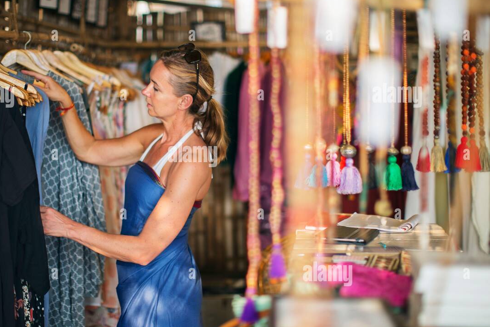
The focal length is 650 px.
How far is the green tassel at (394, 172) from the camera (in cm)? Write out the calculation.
Opposite edges: (391, 154), (394, 190)
Physical size ≈ 16.5 cm
Apparent size = √((394 − 391)² + (190 − 154)²) = 36 px
Distance = focal length × physical size / apparent size = 650 × 16.5 / 36 = 297.9 cm
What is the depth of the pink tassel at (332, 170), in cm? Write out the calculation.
Opposite edges: (331, 152), (335, 187)
Physical size ≈ 16.0 cm
Apparent size = √((335 − 331)² + (187 − 152)²) = 35 px
Distance = focal length × physical size / apparent size = 650 × 16.0 / 35 = 297.1 cm
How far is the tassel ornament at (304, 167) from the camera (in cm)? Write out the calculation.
Opposite edges: (311, 145), (301, 188)
Physical size ≈ 19.7 cm
Apparent size = √((311 − 301)² + (188 − 145)²) = 44 px
Distance = focal length × physical size / apparent size = 650 × 19.7 / 44 = 291.0 cm
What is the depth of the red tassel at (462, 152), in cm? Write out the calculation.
Opposite edges: (464, 136), (462, 169)
Physical size ≈ 15.2 cm
Apparent size = √((464 − 462)² + (169 − 136)²) = 33 px
Distance = focal length × physical size / apparent size = 650 × 15.2 / 33 = 299.4 cm
